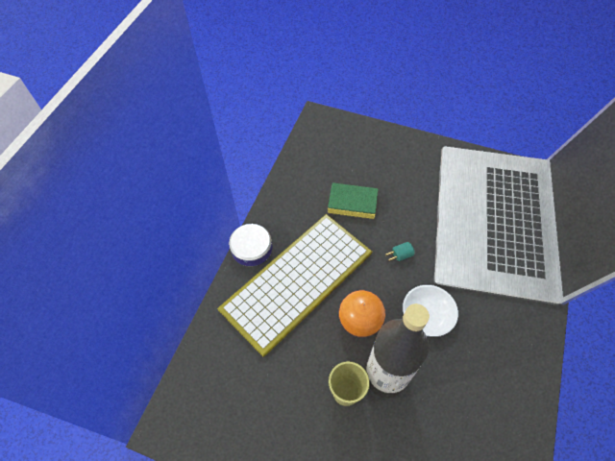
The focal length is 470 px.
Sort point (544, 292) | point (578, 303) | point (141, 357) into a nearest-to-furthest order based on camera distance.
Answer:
point (544, 292), point (141, 357), point (578, 303)

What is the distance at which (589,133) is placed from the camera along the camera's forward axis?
37.50 inches

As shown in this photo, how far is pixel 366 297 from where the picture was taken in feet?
2.764

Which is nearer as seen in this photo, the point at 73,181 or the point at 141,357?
the point at 73,181

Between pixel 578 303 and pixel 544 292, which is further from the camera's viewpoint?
pixel 578 303

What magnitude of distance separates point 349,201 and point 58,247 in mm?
601

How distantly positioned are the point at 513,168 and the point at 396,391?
1.932ft

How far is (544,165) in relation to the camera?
1069 mm

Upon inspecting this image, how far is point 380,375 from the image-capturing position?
2.397ft

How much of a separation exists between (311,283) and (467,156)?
19.01 inches

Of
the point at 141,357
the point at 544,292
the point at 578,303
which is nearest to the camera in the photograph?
the point at 544,292

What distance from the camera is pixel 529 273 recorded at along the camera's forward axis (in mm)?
930

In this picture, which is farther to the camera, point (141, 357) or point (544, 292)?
point (141, 357)

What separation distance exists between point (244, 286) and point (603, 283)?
0.641m

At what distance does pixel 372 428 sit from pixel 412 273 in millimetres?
308

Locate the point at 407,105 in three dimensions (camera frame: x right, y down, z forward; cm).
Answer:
(51.3, -64.0, 241.0)

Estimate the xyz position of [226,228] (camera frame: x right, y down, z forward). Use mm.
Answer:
(-311, -9, 1807)

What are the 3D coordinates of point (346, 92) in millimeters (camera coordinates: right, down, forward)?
(203, -720, 2462)

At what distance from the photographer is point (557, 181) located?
1.013m

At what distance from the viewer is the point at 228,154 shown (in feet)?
7.408

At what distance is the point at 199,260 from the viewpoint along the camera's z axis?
1.654 metres

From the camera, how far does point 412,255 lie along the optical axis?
958 mm

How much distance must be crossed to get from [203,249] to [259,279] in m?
0.780
